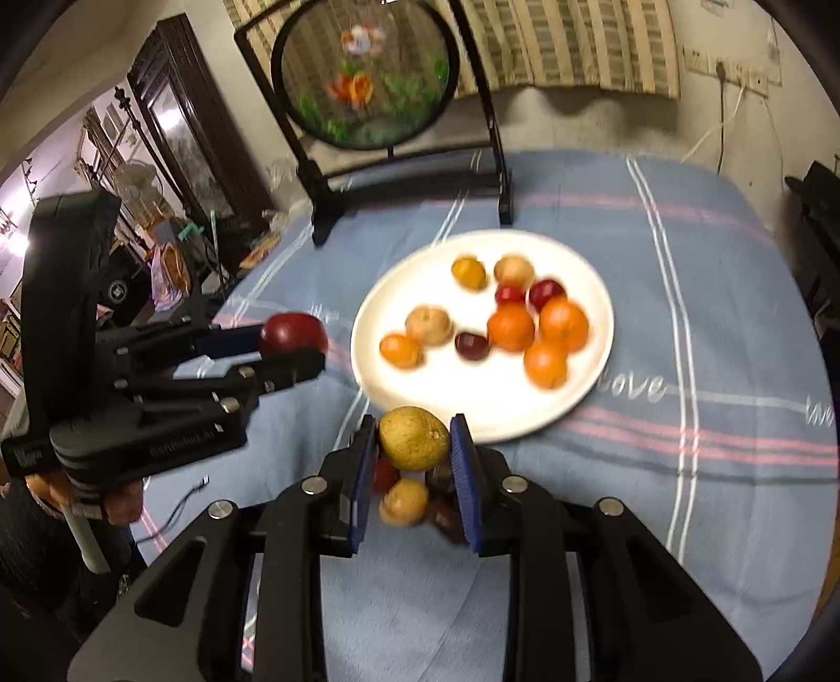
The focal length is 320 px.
So in this shot, is the red tomato near 287,332 right or left of the blue cloth near 663,422? Answer: left
When the large orange fruit near 508,325 is moved to the blue cloth near 663,422, does it go right or left in the photo? Answer: right
The blue cloth near 663,422 is the destination. Which way should the white plate near 503,406 be pushed: left or right? Answer: right
Toward which side of the frame must the blue cloth near 663,422 be moved to get to the yellow-green fruit near 412,436? Say left or right. Answer: left
Vertical direction only, in the image: which way is the large orange fruit near 508,325 from the yellow-green fruit near 412,436, up or down? Answer: up
